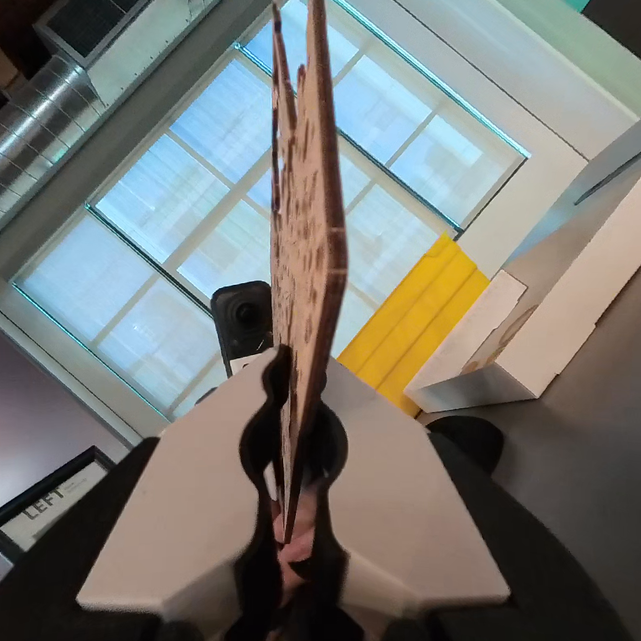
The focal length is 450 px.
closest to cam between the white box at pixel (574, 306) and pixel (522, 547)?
Pixel (522, 547) is closer.
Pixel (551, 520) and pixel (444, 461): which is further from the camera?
Pixel (551, 520) is further away.
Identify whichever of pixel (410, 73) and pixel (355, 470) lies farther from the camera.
Pixel (410, 73), I'd say.
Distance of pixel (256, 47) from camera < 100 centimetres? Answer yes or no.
no
